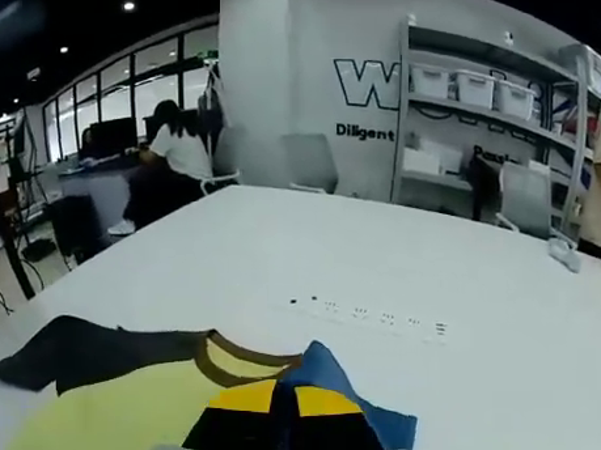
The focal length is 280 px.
Prompt: Please report the distance between the lens and the spot at x=458, y=174.
A: 1.23 m
B: 1.89 m
C: 2.91 m
D: 0.80 m
Response: B: 1.89 m

Prompt: Which lies at a shorter distance from the camera: the spot at x=248, y=291 or the spot at x=313, y=271?
A: the spot at x=248, y=291
B: the spot at x=313, y=271
Response: A: the spot at x=248, y=291

Prompt: From where this photo was taken, how far away is the spot at x=346, y=119?
A: 6.64 m
B: 3.95 m
C: 2.35 m
Response: C: 2.35 m

Prompt: Check whether the spot at x=174, y=306 lies at a greater depth than the spot at x=245, y=62.
A: Yes
B: No
Response: B: No

Prompt: How far apart are the spot at x=174, y=306 and the spot at x=245, y=62 in real space, point to point?
A: 2.35 m
B: 1.10 m
C: 4.99 m
D: 0.52 m
Response: A: 2.35 m

Prompt: Next, the distance between the spot at x=310, y=96 and the spot at x=248, y=291.
A: 4.66 m
B: 2.30 m
C: 1.14 m
Response: B: 2.30 m

Prompt: If I'm looking through this camera, how far away is the spot at x=310, y=96?
A: 2.33 m
B: 4.76 m
Response: A: 2.33 m

